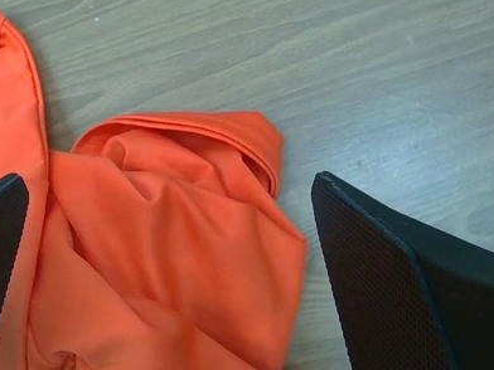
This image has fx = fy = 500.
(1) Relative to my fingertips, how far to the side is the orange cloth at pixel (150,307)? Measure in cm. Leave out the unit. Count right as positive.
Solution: -0.9
